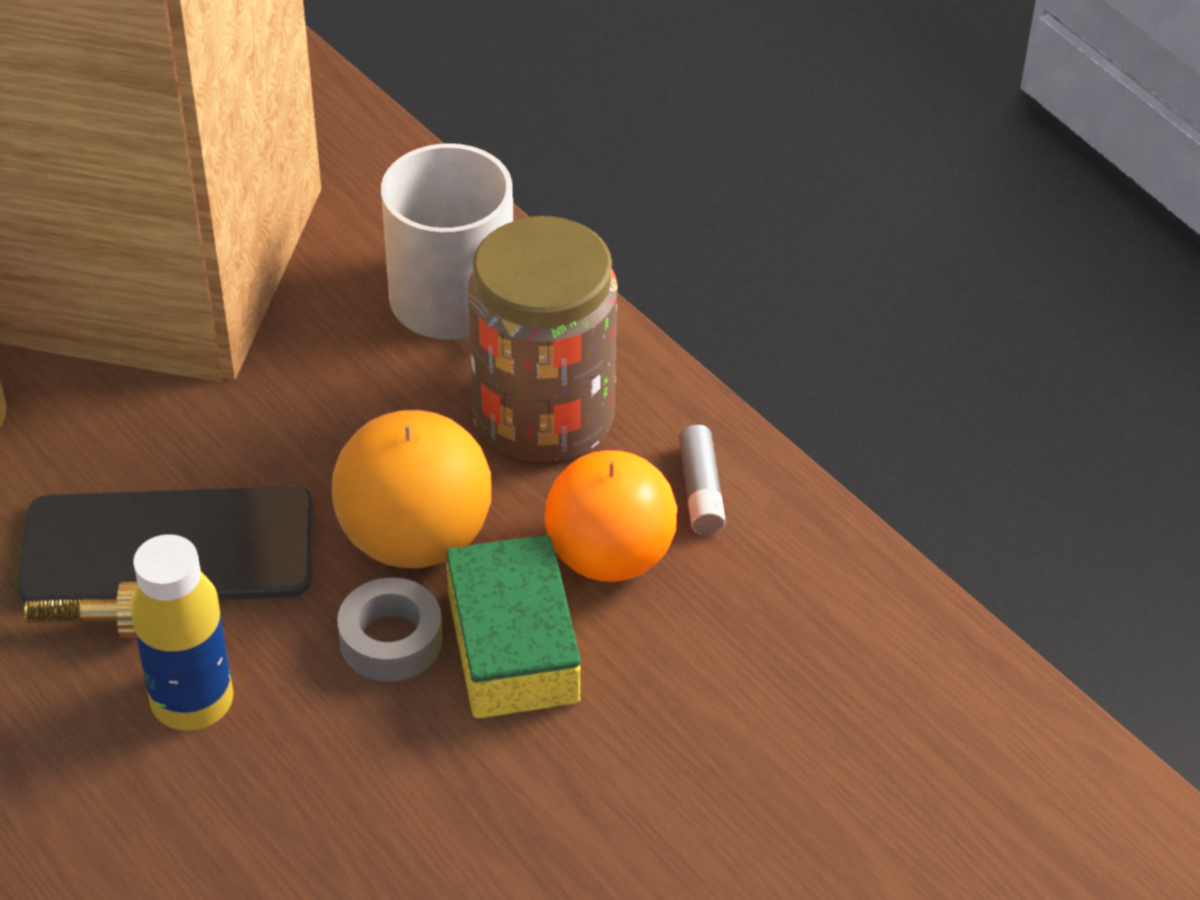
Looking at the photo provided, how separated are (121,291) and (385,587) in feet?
0.78

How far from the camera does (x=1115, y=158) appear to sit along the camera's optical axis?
2.49m

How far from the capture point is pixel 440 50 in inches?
103.41

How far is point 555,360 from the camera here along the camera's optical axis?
4.305 ft

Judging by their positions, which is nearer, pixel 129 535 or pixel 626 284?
pixel 129 535

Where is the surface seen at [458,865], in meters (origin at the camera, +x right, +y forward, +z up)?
(-0.069, 1.203, -0.201)

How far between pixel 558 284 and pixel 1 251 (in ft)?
1.05

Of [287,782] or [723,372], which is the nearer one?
[287,782]

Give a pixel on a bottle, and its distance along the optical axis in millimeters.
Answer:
(179, 635), 1198 millimeters

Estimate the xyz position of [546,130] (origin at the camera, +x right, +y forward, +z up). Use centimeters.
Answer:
(-5.5, 254.2, 32.7)

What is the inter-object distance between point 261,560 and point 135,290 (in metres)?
0.18

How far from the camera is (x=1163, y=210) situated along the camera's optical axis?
2471 mm

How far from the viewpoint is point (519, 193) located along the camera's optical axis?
2.48 meters

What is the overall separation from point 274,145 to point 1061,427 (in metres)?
1.06

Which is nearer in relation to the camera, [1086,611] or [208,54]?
[208,54]

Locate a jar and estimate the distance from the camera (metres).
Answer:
(542, 338), 1.300 metres

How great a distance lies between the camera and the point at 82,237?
1.35m

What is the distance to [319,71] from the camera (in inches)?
63.11

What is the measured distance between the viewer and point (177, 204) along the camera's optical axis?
1.32 m
